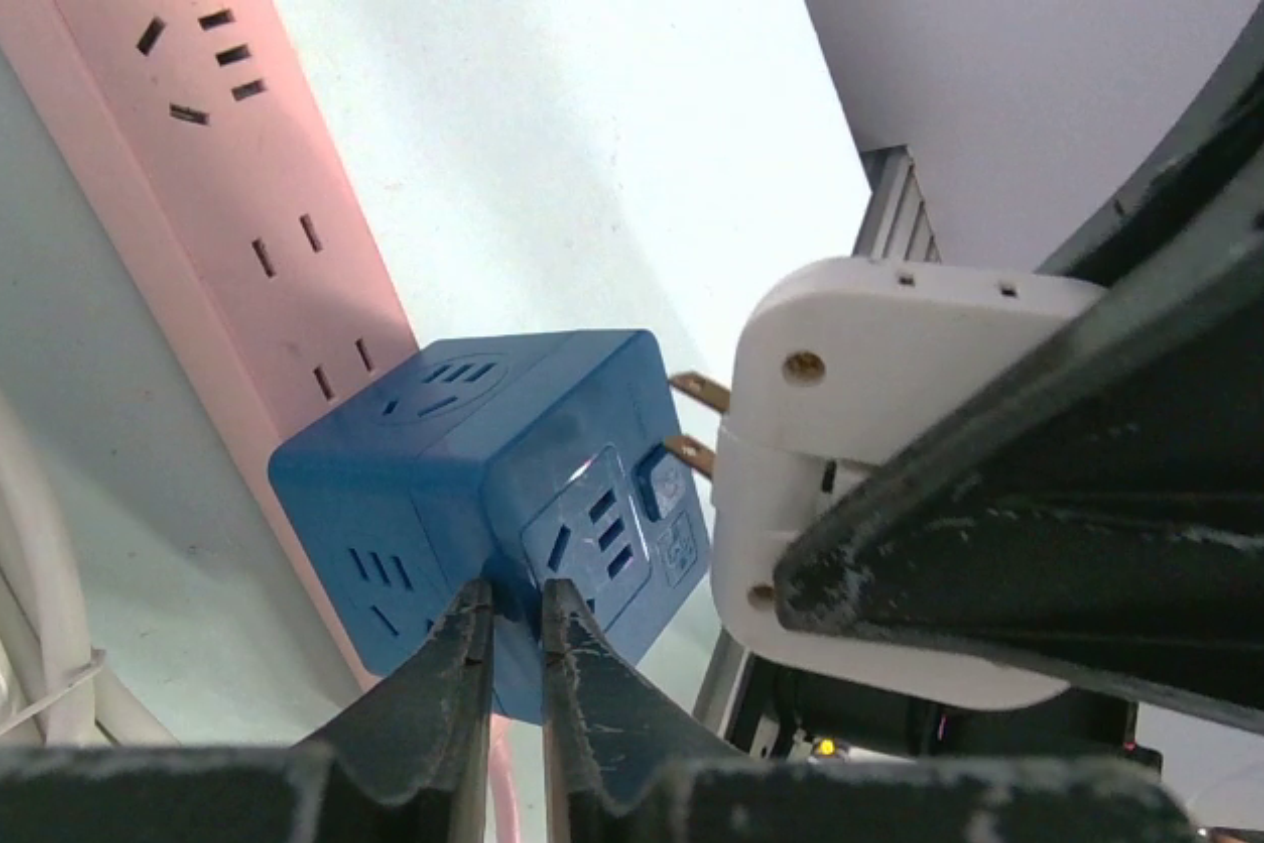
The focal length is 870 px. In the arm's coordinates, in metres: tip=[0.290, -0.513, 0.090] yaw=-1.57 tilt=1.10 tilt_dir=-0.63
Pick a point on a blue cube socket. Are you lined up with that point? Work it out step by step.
Blue cube socket: pixel (486, 468)
Going straight down, the gripper lands at: (374, 572)
Gap right in the picture ≈ -0.007 m, ignoring height (the point only appears right of the landing spot because of the viewpoint)
Gap up in the picture ≈ 0.022 m
Picture right, in the arm's axes = (cos(yaw), sin(yaw)) = (cos(-1.57), sin(-1.57)) = (0.001, -1.000)
Picture up, in the arm's axes = (-sin(yaw), cos(yaw)) = (1.000, 0.001)
Move = gap right × picture right + gap up × picture up = -0.007 × (0.001, -1.000) + 0.022 × (1.000, 0.001) = (0.022, 0.007) m
New position = tip + move = (0.290, -0.513) + (0.022, 0.007) = (0.312, -0.506) m
Length of the move = √(0.022² + 0.007²) = 0.023 m
Lined up (within 0.02 m)? 0.023 ≥ 0.02, so no
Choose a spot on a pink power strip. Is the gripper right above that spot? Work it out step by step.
Pink power strip: pixel (166, 81)
Going straight down, the gripper lands at: (374, 572)
Gap right in the picture ≈ -0.032 m
Gap up in the picture ≈ 0.092 m
Picture right, in the arm's axes = (cos(yaw), sin(yaw)) = (cos(-1.57), sin(-1.57)) = (0.001, -1.000)
Picture up, in the arm's axes = (-sin(yaw), cos(yaw)) = (1.000, 0.001)
Move = gap right × picture right + gap up × picture up = -0.032 × (0.001, -1.000) + 0.092 × (1.000, 0.001) = (0.092, 0.032) m
New position = tip + move = (0.290, -0.513) + (0.092, 0.032) = (0.382, -0.481) m
Length of the move = √(0.092² + 0.032²) = 0.097 m
Lined up (within 0.02 m)? 0.097 ≥ 0.02, so no
